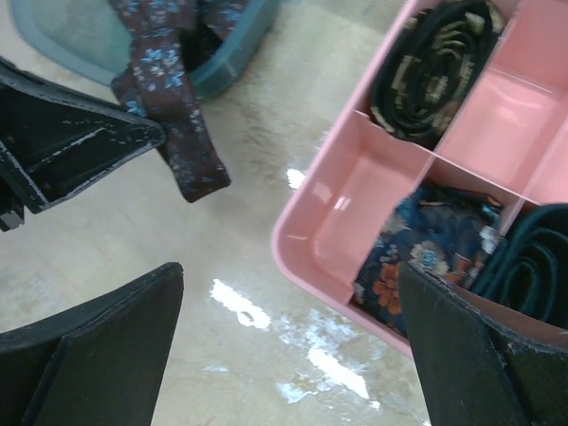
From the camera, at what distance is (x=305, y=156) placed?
33.6cm

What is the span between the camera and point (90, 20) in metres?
0.43

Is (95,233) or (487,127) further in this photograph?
(95,233)

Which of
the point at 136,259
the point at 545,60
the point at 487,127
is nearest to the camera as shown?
the point at 545,60

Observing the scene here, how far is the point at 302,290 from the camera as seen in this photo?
0.32 metres

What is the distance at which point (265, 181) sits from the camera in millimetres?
342

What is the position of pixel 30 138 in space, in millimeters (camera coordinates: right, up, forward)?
(-133, 39, 197)

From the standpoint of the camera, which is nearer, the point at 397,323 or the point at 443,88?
the point at 397,323

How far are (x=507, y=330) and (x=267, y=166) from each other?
11.10 inches

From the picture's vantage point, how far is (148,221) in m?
0.37

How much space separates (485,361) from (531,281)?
19.5cm

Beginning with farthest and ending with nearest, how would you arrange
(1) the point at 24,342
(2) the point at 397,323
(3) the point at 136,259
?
(3) the point at 136,259, (2) the point at 397,323, (1) the point at 24,342

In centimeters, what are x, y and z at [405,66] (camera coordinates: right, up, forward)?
(8.5, 10.2, 26.0)

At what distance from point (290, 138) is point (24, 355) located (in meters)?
0.30

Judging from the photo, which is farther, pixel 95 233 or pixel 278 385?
pixel 95 233

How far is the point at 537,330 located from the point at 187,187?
217 millimetres

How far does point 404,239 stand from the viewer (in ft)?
0.74

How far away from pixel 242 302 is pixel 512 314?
26.5 centimetres

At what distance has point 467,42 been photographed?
26.4 cm

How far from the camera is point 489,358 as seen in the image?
0.08 meters

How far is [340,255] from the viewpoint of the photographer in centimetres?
31.2

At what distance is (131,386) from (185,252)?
25.6 cm

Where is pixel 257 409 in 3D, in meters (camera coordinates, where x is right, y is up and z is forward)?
(-0.023, -0.168, 0.312)
